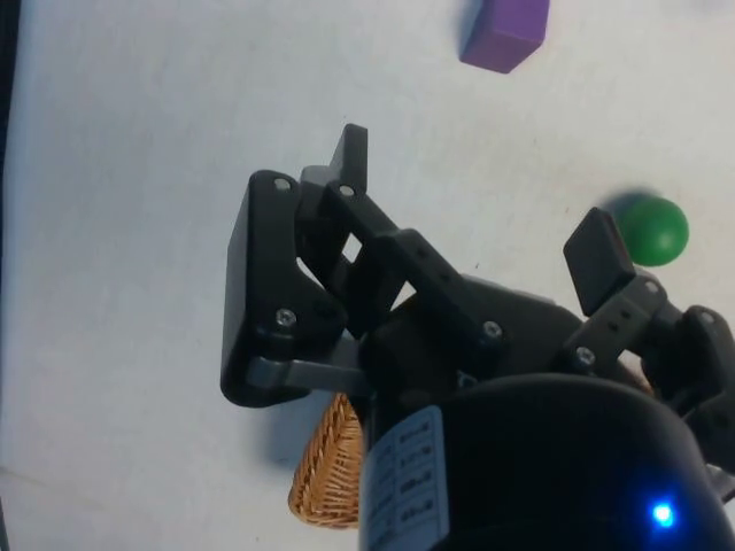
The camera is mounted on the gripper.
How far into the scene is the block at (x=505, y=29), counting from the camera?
Close to 34 centimetres.
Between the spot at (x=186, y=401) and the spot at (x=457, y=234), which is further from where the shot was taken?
The farther one is the spot at (x=186, y=401).
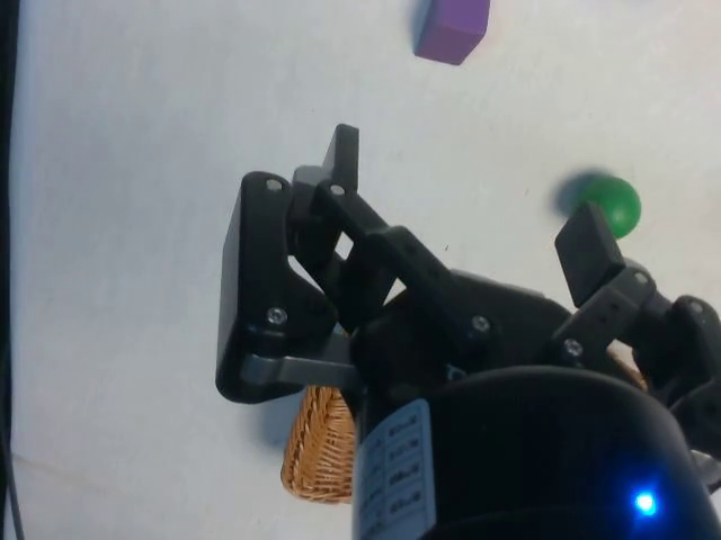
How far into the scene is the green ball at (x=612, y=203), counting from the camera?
Close to 44 centimetres.
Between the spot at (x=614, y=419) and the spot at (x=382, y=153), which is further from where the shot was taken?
The farther one is the spot at (x=382, y=153).
